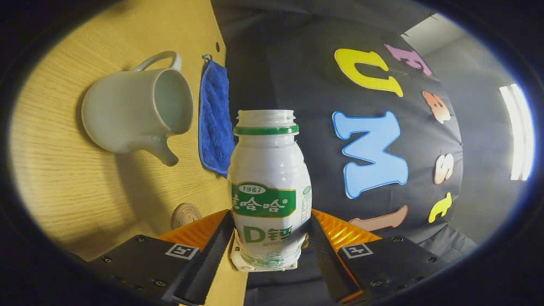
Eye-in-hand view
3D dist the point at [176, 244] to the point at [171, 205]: 146 millimeters
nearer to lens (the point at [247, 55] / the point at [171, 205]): The point at [171, 205]
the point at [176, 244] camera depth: 66 millimeters
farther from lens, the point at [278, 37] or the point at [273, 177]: The point at [278, 37]
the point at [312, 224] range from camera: 119 millimeters
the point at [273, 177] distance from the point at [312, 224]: 63 millimeters
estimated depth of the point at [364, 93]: 505 millimeters
